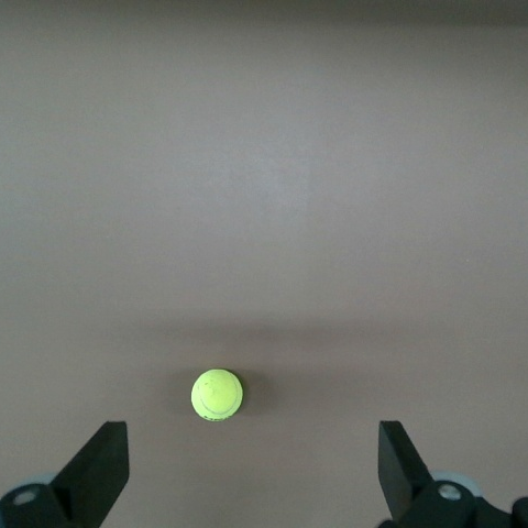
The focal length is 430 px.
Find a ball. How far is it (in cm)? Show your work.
Location: (216, 396)
Edges: (191, 395), (242, 395)
Span in the image = 242 − 191 = 51 px
Actual span ≈ 6.4 cm
Depth = focal length × actual span / span in the image = 430 × 6.4 / 51 = 54.0 cm
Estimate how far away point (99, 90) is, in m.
0.56
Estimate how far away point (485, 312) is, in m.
0.58
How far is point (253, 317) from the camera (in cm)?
58.3
